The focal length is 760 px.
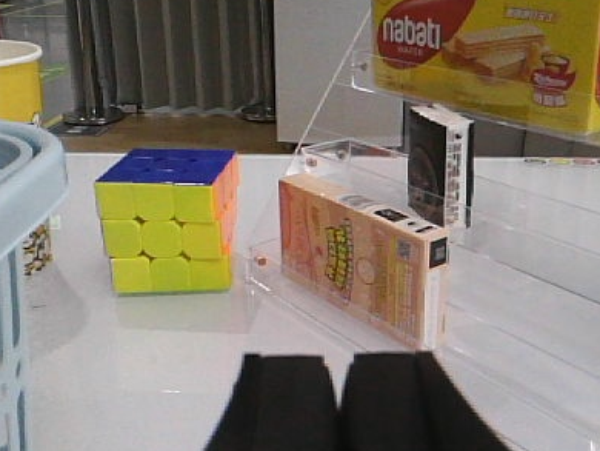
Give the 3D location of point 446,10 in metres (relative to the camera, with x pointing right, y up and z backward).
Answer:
(0.101, 0.148, -0.516)

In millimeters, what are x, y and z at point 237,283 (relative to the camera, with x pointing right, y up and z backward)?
(-50, -47, -608)

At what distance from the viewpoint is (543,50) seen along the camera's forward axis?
1.524 feet

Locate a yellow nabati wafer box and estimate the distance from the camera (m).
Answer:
[502, 30], 0.485 m

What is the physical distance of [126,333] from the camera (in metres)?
0.54

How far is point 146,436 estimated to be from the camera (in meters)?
0.43

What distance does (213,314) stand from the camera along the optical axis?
56.1 centimetres

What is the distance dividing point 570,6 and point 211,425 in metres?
0.32

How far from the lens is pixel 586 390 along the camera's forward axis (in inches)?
18.30

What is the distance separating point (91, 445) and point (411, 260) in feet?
0.71

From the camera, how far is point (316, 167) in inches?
23.51

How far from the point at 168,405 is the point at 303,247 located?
163 millimetres

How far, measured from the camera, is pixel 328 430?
0.311 feet

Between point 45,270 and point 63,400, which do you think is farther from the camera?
point 45,270

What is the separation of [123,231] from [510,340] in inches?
11.43

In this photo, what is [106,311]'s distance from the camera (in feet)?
1.87

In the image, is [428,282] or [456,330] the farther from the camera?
[456,330]
